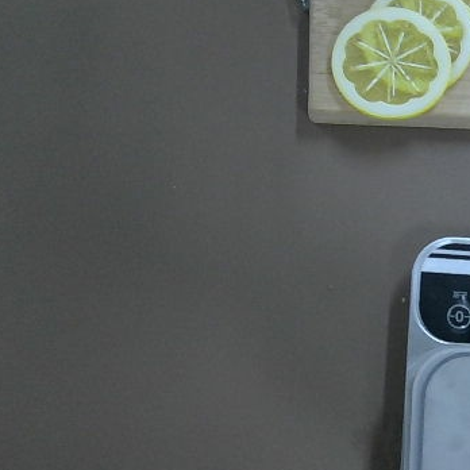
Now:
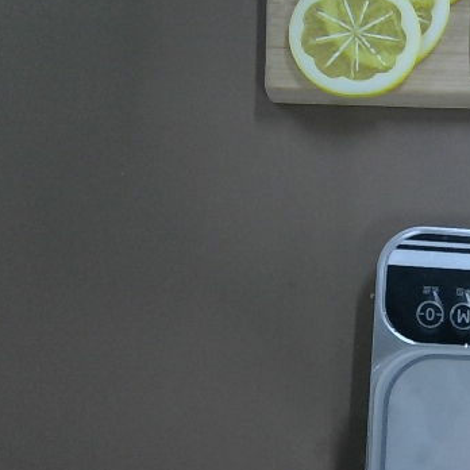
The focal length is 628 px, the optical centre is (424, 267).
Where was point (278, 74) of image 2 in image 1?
[321, 98]
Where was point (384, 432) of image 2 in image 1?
[421, 422]
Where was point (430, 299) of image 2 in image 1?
[459, 302]
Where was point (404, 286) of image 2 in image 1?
[436, 291]
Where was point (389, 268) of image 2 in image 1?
[422, 274]
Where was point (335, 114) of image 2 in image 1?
[370, 133]
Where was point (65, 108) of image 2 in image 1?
[123, 125]
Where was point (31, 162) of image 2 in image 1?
[92, 175]
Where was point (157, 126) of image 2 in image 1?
[208, 143]
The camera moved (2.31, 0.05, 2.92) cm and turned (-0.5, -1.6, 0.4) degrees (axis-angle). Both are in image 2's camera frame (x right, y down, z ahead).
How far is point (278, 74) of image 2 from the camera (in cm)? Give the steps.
Same point in image 1: (321, 98)
Lens distortion: small
Corrected for the turn = (321, 98) rotated by (0.5, 1.6, -0.4) degrees = (338, 93)
Shift in x = 338 - 278 = 60 px
Pixels from centre = 338 - 424 = -86 px
Depth = (focal length × move right - pixels from centre × move ahead) / shift = (628 × 2.31 - (-86) × 2.92) / 60 = (1450.68 - (-251.12)) / 60 = 1701.8 / 60 = 28.4 cm
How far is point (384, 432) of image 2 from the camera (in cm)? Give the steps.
Same point in image 1: (421, 422)
Lens distortion: small
Corrected for the turn = (421, 422) rotated by (0.5, 1.6, -0.4) degrees = (440, 416)
Shift in x = 440 - 384 = 56 px
Pixels from centre = 440 - 424 = 16 px
Depth = (focal length × move right - pixels from centre × move ahead) / shift = (628 × 2.31 - 16 × 2.92) / 56 = (1450.68 - 46.72) / 56 = 1403.96 / 56 = 25.1 cm
